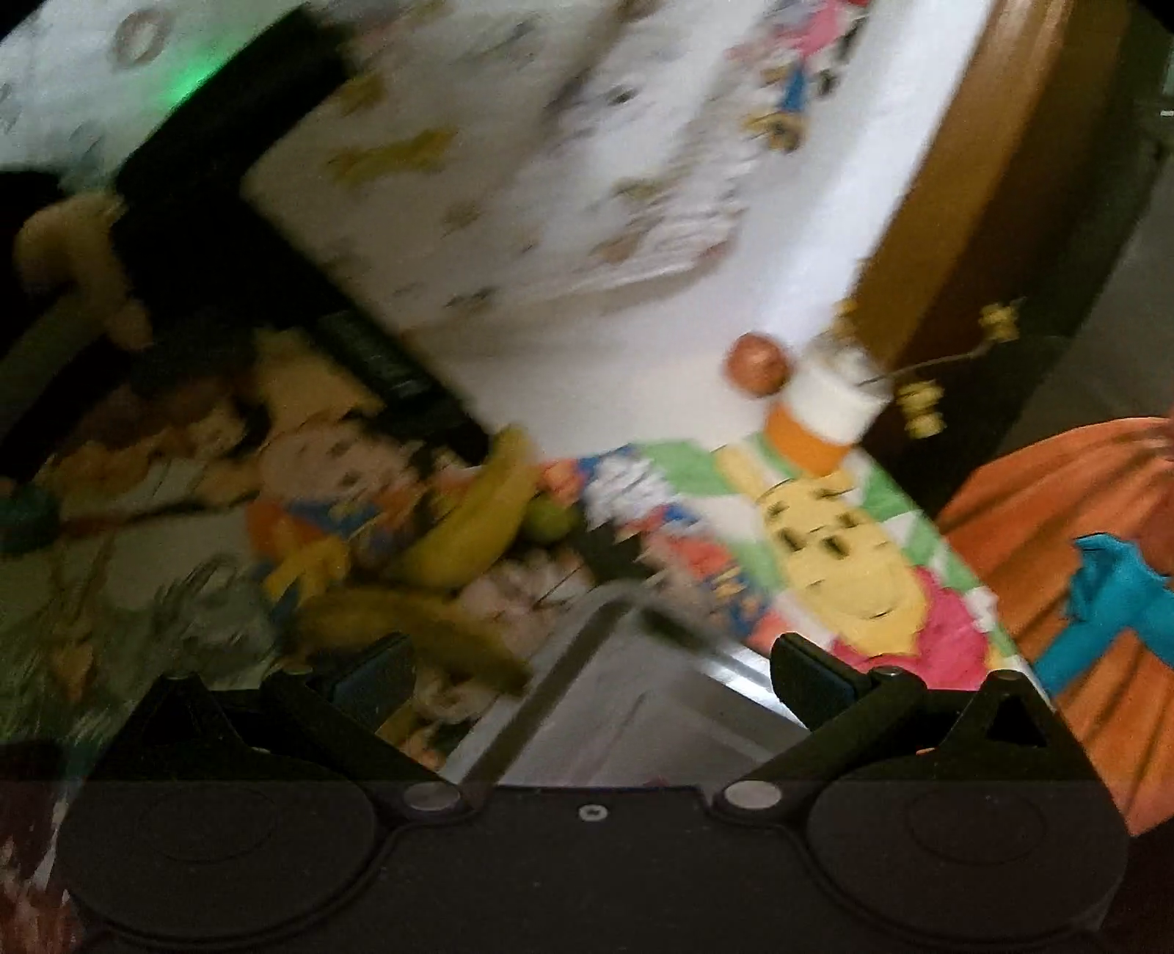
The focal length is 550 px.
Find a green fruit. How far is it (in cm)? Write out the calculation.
Position in the image: (548, 521)
Edge pixels: (538, 544), (557, 503)
Apparent span = sqrt((557 - 538)**2 + (544 - 503)**2) = 45 px
Physical span ~ 2.6 cm
Depth = focal length * physical span / apparent span = 550 * 2.6 / 45 = 31.8 cm
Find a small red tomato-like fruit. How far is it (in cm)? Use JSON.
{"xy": [756, 362], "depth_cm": 49.6}
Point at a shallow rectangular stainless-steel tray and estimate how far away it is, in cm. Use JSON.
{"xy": [637, 693], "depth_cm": 25.8}
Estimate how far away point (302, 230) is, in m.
0.252
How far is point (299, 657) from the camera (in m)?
0.211
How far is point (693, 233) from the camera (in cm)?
39.2
